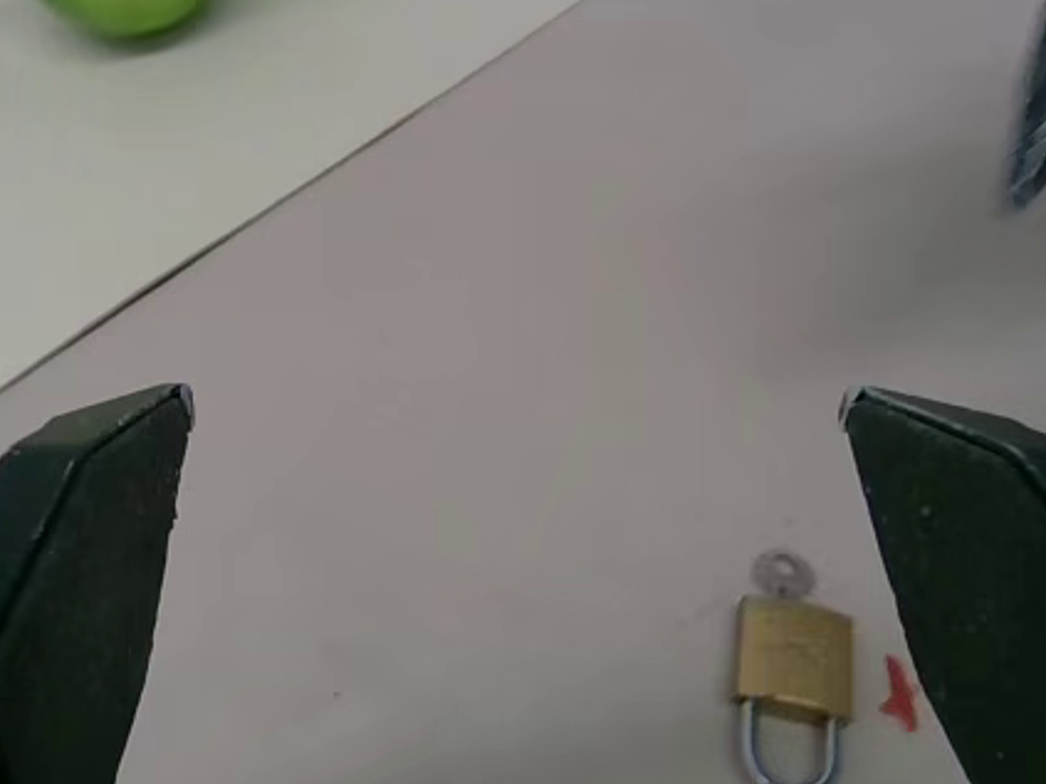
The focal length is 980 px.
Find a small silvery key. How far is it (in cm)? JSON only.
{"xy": [777, 570], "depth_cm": 20.2}
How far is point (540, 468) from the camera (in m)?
0.223
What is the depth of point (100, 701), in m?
0.076
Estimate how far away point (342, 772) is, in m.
0.183
